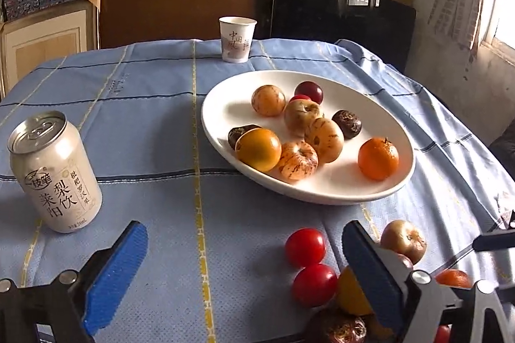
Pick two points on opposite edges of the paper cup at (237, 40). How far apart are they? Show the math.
Physical span ≈ 6.1 cm
Edges: (220, 39), (252, 41)
Apparent span = √((252 − 220)² + (41 − 39)²) = 32 px
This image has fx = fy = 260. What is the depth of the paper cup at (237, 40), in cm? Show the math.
Distance = focal length × physical span ÷ apparent span = 260 × 6.1 ÷ 32 = 49.6 cm
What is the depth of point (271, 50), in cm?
55.4
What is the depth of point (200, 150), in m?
0.277
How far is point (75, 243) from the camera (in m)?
0.175
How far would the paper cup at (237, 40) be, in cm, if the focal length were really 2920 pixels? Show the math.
Distance = focal length × physical span ÷ apparent span = 2920 × 6.1 ÷ 32 = 556.6 cm
